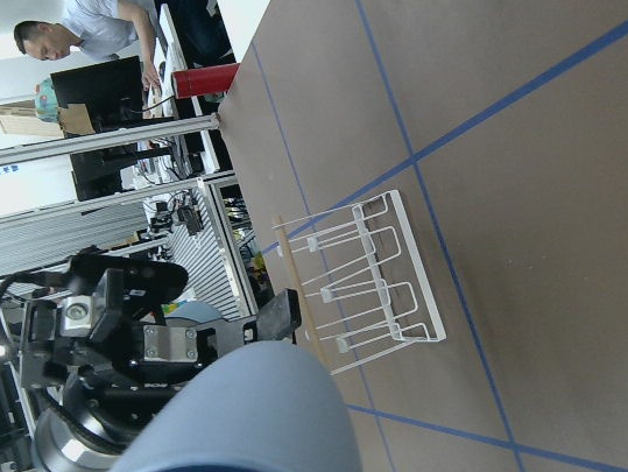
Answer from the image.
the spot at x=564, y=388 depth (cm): 58.5
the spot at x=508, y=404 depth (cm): 67.9
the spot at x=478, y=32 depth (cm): 56.4
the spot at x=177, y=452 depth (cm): 11.9
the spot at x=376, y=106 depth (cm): 77.3
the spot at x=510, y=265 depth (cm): 61.0
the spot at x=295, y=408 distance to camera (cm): 14.2
